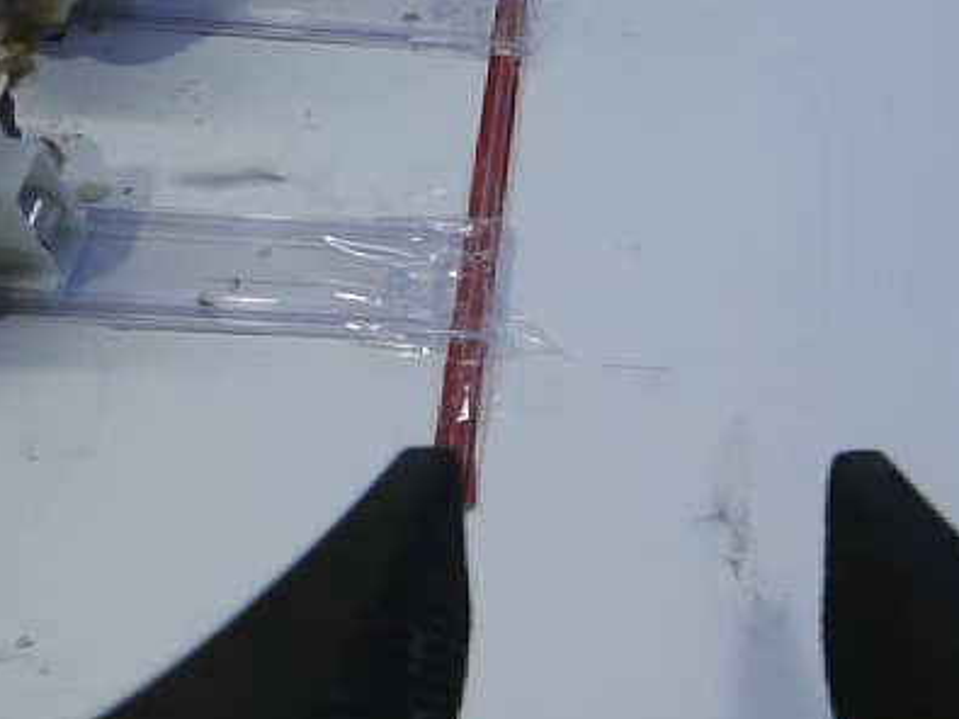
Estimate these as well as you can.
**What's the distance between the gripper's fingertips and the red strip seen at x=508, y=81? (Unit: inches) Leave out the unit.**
10.7

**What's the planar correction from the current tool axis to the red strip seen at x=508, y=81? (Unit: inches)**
left 1.7, then down 1.0

